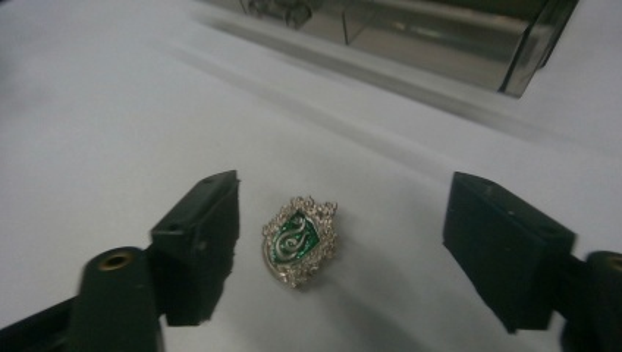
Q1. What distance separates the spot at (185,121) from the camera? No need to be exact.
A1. About 20 cm.

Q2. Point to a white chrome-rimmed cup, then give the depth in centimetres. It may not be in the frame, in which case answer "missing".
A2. missing

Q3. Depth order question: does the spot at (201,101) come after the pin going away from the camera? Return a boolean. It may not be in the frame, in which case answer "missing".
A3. True

